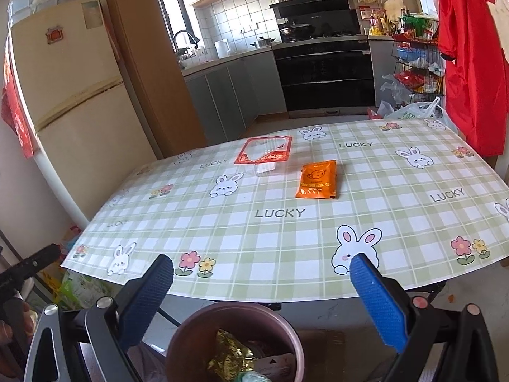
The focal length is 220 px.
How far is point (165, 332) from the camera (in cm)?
73.6
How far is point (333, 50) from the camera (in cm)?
163.5
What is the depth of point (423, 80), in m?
1.067
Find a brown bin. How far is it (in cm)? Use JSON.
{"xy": [233, 363], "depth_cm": 38.3}
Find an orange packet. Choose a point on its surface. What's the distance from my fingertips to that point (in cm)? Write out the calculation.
Where the fingertips would meet: at (264, 255), depth ≈ 12.9 cm
Orange packet: at (317, 179), depth ≈ 44.8 cm
Ahead = object depth − fingertip depth = 44.8 − 12.9 = 31.9 cm
Right of the fingertips ≈ 11.3 cm
Down from the fingertips ≈ -6.8 cm
Distance = √(ahead² + right² + down²) = √(31.9² + 11.3² + (-6.8)²) = 34.5 cm
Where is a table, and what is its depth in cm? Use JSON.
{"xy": [279, 237], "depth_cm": 36.6}
